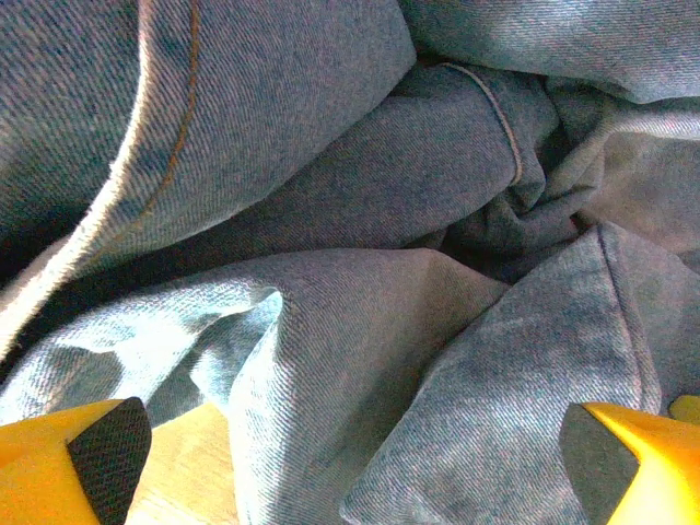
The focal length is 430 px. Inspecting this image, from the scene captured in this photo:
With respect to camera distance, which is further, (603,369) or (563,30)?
(563,30)

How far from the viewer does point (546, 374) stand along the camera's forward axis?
13.9 centimetres

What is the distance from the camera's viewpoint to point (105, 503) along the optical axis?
0.08 metres

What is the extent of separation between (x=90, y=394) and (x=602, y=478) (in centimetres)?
12.1

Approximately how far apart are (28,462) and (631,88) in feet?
0.76

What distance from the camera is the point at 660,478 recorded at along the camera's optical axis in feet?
0.23

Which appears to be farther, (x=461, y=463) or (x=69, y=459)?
(x=461, y=463)

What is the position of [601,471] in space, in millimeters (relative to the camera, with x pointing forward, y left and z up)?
(85, -50, -42)

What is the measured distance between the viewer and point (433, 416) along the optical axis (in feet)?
0.45

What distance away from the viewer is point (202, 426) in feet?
0.67

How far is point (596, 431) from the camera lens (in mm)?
86

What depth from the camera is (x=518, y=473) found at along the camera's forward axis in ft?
0.44

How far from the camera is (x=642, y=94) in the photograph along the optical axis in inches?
7.18

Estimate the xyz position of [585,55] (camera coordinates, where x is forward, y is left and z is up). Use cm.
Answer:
(17.2, -9.5, 8.4)

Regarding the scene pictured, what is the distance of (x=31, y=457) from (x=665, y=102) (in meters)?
0.25

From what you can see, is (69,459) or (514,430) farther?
(514,430)
